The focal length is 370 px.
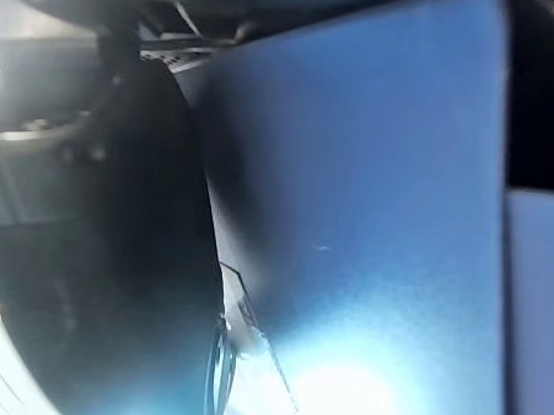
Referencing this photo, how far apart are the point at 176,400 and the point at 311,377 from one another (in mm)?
31

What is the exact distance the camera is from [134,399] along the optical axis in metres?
0.08

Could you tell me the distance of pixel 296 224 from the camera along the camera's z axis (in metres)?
0.07

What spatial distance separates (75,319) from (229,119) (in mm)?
43

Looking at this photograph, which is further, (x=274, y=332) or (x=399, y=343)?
(x=274, y=332)

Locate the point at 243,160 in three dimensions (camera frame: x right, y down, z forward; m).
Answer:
(-0.006, -0.009, 0.071)

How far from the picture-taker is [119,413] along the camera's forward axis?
0.251 ft

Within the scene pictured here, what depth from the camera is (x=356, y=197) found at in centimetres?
5.8

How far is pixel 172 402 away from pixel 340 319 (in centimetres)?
3.9

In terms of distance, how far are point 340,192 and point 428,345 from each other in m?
0.03

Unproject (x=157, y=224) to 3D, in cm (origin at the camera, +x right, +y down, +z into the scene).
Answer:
(-2.0, 0.3, 6.5)

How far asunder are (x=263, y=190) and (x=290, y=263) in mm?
16

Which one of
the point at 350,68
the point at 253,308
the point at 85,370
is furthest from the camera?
the point at 253,308

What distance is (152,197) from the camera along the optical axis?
0.06 m

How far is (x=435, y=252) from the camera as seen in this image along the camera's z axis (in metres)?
0.05

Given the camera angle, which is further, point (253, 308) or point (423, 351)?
point (253, 308)

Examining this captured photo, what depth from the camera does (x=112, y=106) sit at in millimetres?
54

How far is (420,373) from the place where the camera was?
0.07 m

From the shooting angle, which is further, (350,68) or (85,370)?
(85,370)

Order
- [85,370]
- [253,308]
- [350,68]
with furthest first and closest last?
1. [253,308]
2. [85,370]
3. [350,68]

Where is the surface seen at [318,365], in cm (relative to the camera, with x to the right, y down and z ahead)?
(0.9, 3.5, 8.4)

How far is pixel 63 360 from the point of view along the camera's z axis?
70 mm
